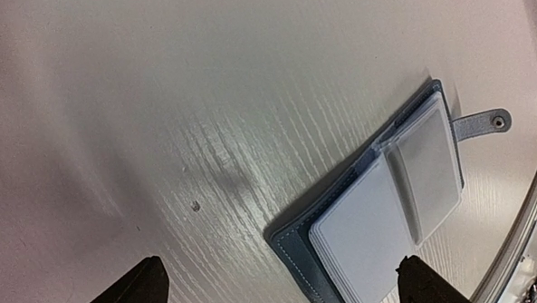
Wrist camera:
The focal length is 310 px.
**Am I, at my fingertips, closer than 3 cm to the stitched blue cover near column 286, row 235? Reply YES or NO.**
NO.

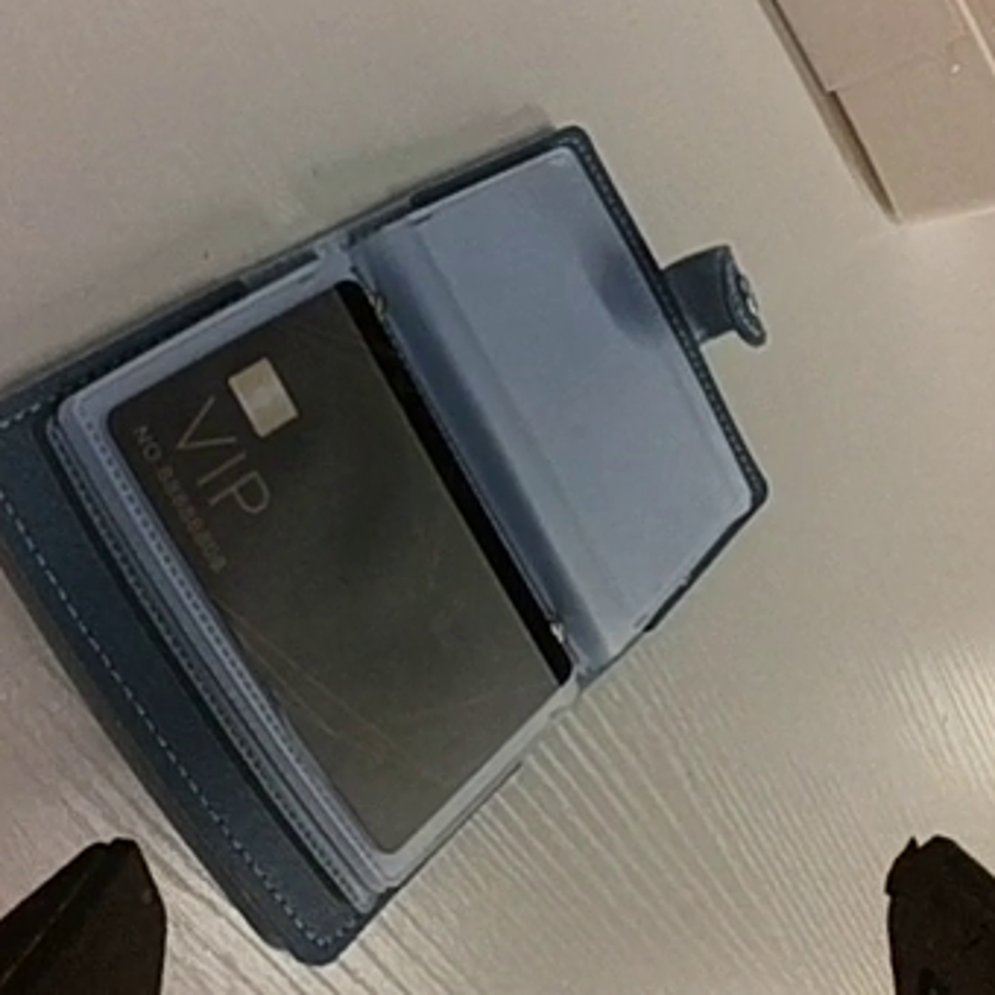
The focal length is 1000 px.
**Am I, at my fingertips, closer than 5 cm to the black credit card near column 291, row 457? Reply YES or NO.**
NO.

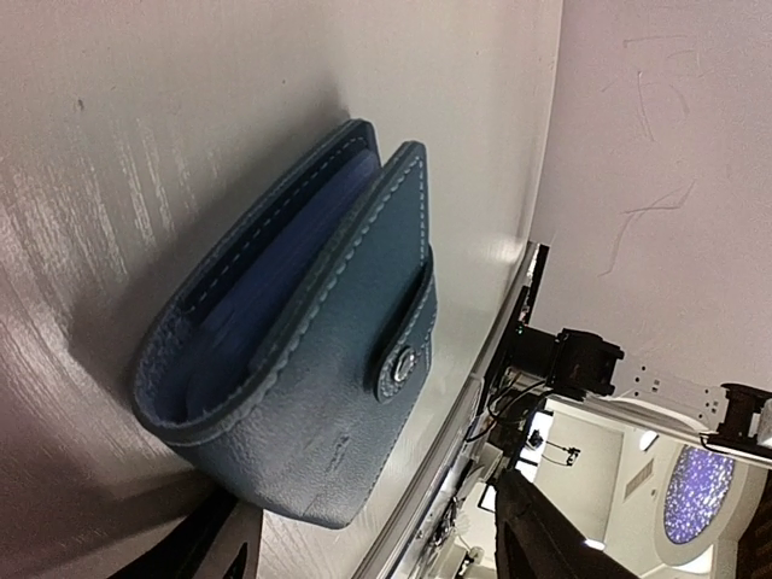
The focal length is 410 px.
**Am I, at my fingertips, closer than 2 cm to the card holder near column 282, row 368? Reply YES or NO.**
NO.

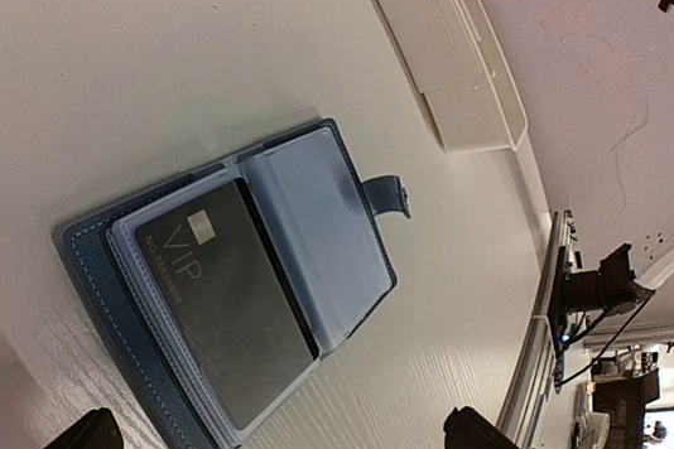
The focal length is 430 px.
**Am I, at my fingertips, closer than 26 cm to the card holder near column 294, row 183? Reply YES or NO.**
YES.

